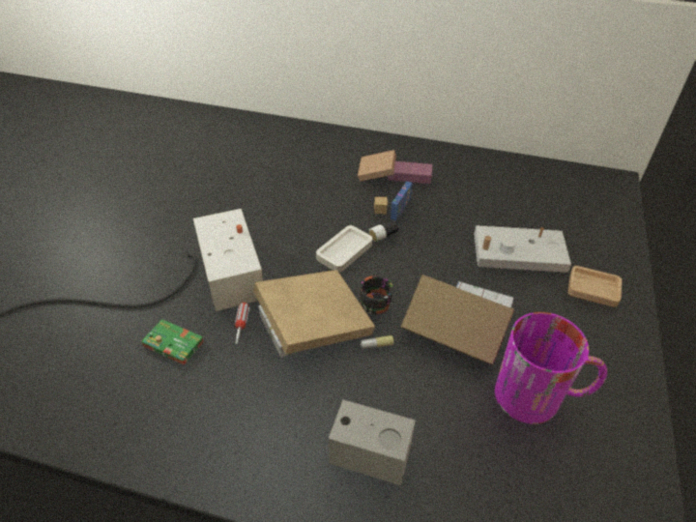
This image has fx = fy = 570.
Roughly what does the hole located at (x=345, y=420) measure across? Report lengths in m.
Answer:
0.013
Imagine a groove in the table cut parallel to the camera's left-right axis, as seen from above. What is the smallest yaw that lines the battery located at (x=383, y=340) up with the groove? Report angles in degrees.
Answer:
11
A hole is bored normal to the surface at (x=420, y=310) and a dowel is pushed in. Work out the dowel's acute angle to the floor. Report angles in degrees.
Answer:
56
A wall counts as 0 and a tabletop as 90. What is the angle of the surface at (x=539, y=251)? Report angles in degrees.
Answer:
90
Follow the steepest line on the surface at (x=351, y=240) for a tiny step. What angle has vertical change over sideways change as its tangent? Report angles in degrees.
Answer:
0
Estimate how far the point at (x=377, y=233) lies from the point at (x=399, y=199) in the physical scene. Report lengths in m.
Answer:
0.091
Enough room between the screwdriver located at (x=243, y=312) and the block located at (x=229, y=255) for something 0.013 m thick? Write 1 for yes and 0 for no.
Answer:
0
